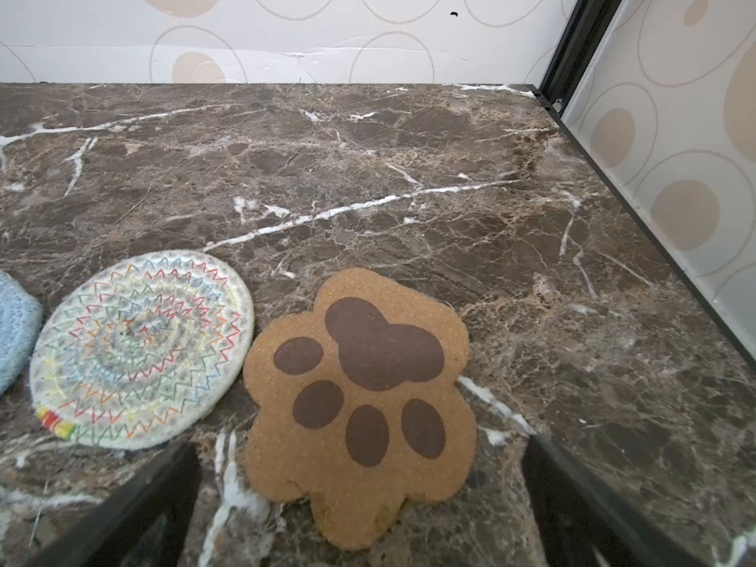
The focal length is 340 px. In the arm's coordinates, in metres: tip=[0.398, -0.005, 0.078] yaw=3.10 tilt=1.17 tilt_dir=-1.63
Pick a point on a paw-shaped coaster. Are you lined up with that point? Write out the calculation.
Paw-shaped coaster: pixel (364, 431)
Spot straight below the gripper: (352, 494)
Error right in the picture ~ 0.006 m
Error up in the picture ~ 0.023 m
Picture right, in the arm's axes = (cos(yaw), sin(yaw)) = (cos(3.10), sin(3.10)) = (-0.999, 0.042)
Picture up, in the arm's axes = (-sin(yaw), cos(yaw)) = (-0.042, -0.999)
Move = error right * picture right + error up * picture up = 0.006 * (-0.999, 0.042) + 0.023 * (-0.042, -0.999) = (-0.007, -0.023) m
New position = tip + move = (0.398, -0.005) + (-0.007, -0.023) = (0.391, -0.028) m
Distance to move = sqrt((-0.007)**2 + (-0.023)**2) = 0.024 m
Lined up (within 0.02 m)? 0.024 >= 0.02, so no
